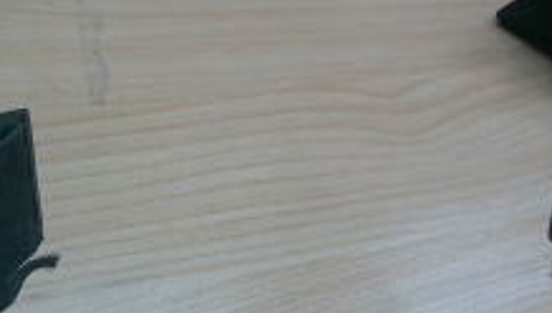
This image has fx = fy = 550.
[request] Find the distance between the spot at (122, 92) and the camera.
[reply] Roughly 21.9 centimeters.
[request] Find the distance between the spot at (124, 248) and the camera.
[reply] Roughly 16.1 centimeters.
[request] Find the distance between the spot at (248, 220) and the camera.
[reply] Roughly 17.4 centimeters.
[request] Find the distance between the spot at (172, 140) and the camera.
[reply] Roughly 20.0 centimeters.
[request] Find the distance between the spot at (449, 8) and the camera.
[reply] Roughly 30.8 centimeters.
